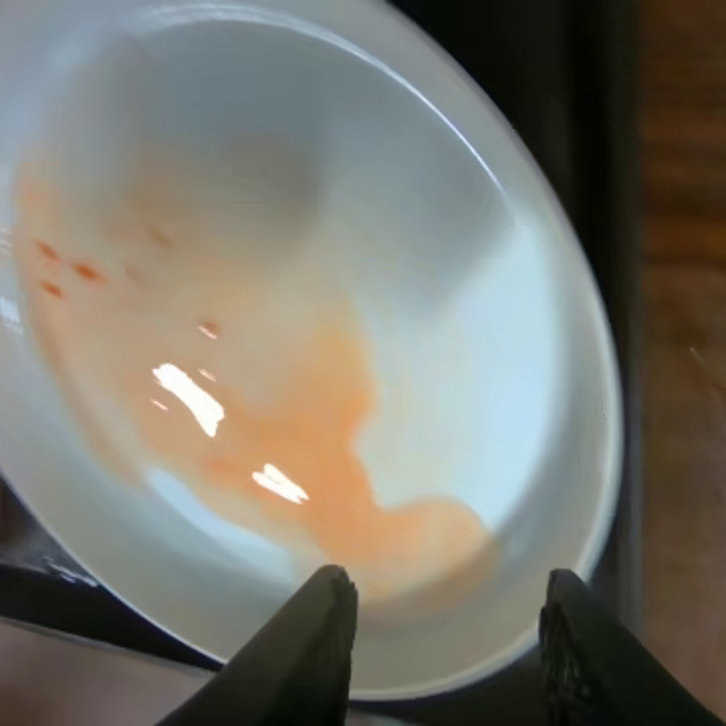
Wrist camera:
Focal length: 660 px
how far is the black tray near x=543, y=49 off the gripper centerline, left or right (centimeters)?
1.9 centimeters right.
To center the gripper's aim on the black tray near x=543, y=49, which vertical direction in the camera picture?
Up.
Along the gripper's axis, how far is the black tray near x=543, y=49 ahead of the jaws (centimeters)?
6.2 centimeters.
